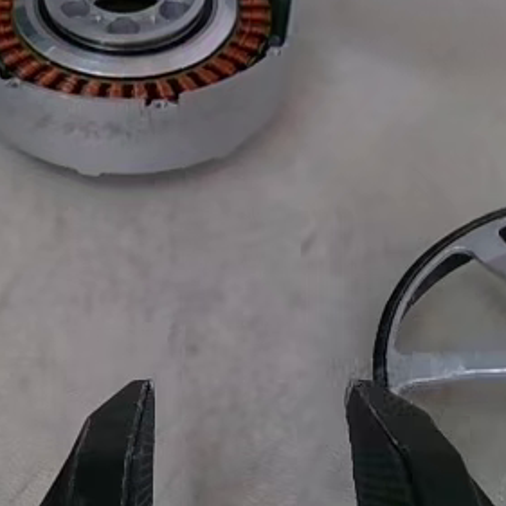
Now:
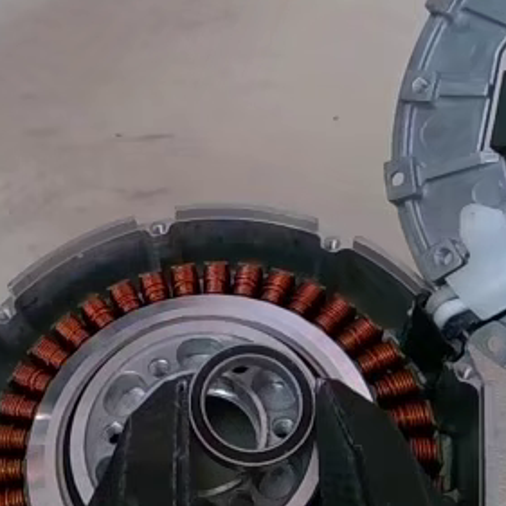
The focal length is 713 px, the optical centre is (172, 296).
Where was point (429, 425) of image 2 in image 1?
[265, 6]
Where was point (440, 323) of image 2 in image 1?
out of view
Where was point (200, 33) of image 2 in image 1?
out of view
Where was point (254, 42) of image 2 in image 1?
out of view
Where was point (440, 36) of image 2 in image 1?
out of view
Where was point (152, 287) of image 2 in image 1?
out of view
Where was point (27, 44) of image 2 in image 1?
out of view
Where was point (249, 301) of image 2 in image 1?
out of view
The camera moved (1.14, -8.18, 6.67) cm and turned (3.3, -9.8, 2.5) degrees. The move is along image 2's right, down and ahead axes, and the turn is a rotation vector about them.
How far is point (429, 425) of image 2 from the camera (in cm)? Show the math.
In image 1: (265, 6)
Lens distortion: small
Corrected for the turn = (265, 6) rotated by (-3.3, 9.8, -2.5) degrees = (377, 37)
Shift in y = 37 - 425 = -388 px
Pixels from centre = 37 - 296 = -259 px
Depth = (focal length * move down - pixels from centre * move ahead) / shift = (713 * (-8.18) - (-259) * 6.67) / (-388) = (-5832.34 - (-1727.53)) / (-388) = -4104.81 / (-388) = 10.6 cm
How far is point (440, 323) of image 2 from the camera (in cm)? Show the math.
In image 1: out of view, so can't triangulate
Depth ≈ 10.5 cm
